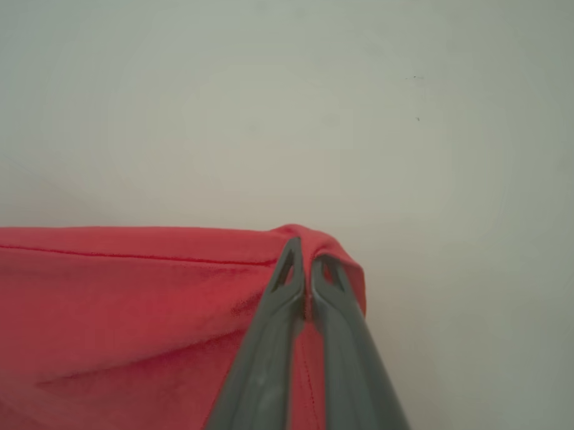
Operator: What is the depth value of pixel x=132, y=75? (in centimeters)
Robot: 32.4
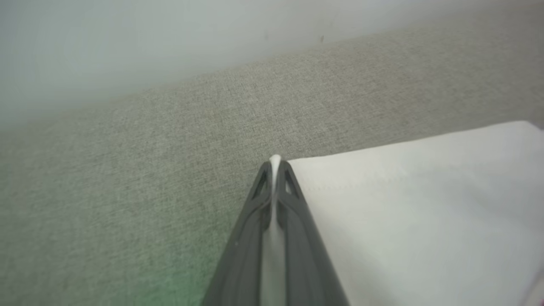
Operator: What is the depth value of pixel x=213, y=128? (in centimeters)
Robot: 12.1
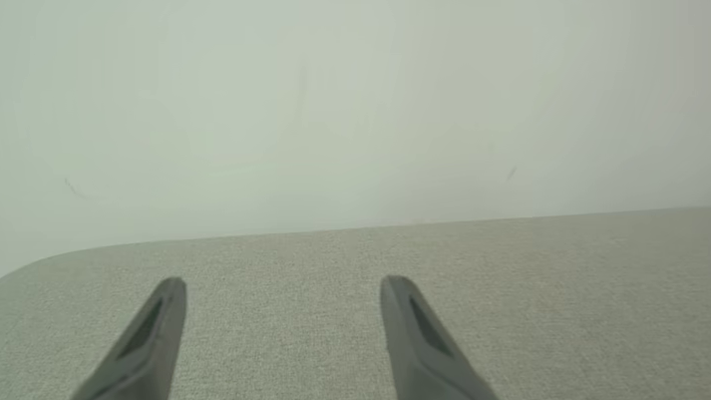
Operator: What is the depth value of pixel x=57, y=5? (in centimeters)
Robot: 55.4
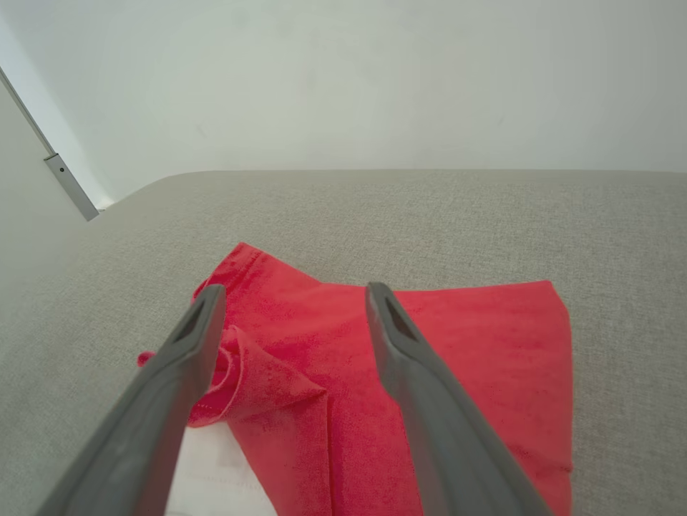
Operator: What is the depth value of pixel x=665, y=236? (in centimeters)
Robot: 25.8
